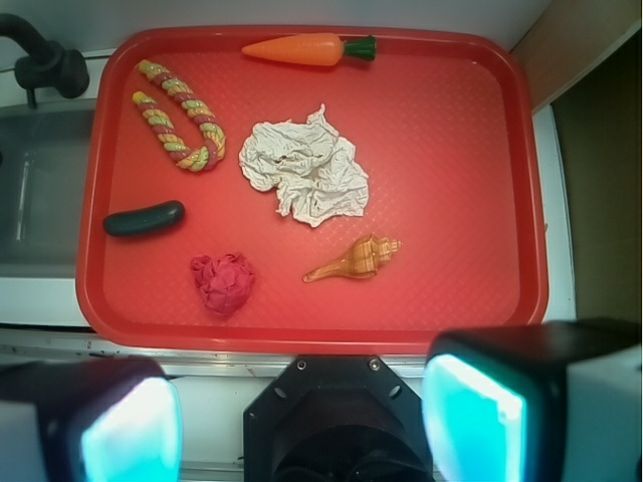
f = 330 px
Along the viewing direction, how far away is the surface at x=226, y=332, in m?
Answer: 0.259 metres
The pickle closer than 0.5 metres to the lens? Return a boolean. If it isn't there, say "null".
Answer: true
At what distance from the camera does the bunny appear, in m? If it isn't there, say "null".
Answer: null
